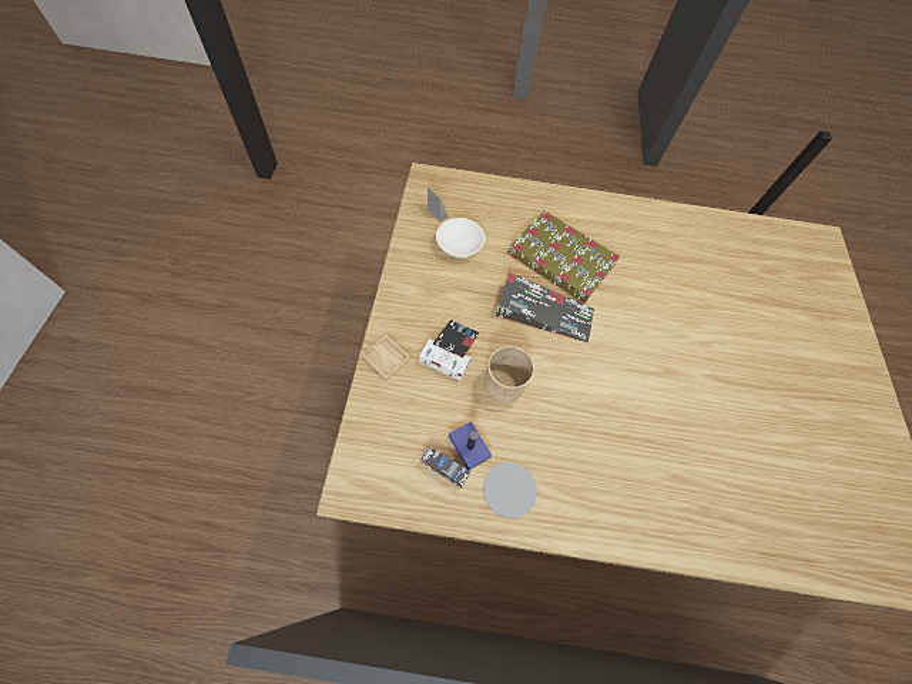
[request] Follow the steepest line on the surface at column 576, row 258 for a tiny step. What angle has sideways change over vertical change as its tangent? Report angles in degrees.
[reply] 90
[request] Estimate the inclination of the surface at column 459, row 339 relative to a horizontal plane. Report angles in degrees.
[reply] 22
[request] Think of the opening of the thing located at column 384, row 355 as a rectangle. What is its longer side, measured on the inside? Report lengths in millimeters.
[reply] 62
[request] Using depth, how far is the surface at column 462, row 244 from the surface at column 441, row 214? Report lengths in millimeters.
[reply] 88
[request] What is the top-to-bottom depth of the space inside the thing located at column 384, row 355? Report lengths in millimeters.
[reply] 8
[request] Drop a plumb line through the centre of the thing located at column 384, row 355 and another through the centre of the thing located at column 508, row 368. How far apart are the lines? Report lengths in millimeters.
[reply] 237
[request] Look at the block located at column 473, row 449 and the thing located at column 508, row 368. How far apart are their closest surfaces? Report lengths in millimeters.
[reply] 69
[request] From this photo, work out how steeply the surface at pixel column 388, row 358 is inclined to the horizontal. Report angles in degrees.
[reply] 1
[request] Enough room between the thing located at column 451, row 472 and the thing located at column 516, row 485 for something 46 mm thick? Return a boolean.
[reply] False
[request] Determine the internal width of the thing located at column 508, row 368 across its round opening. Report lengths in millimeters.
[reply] 79
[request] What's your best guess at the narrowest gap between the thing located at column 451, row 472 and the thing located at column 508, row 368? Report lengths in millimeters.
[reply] 147
